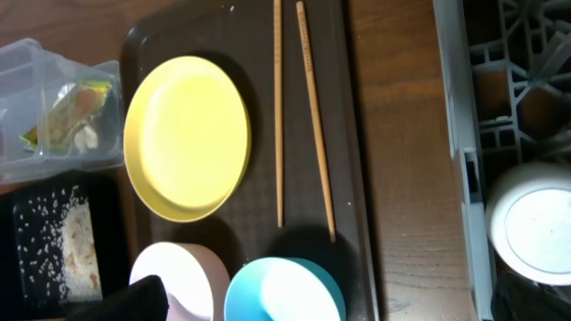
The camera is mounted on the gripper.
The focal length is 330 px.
To get the pale yellow plate at (186, 126) centred in the shot as soon as possible, should the camera turn right or left?
Answer:
left
If I poke the pale yellow plate at (186, 126) on its right side, will it slide toward the centre of the photo?
Answer:
no
